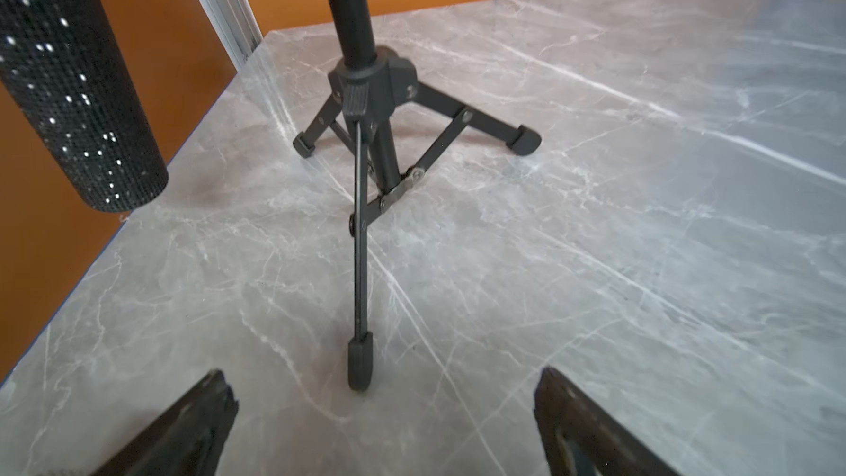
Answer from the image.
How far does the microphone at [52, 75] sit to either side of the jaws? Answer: Best guess: 0.117 metres left.
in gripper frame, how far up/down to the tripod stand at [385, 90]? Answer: Shift 0.067 metres up.
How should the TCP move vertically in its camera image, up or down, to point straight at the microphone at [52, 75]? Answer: Up, in its own frame.
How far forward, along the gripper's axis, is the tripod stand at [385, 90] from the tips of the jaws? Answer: Approx. 0.082 metres.
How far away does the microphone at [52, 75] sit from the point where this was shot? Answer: 0.112 metres or so.
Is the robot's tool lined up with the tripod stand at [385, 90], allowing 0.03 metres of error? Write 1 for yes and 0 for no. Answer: 0
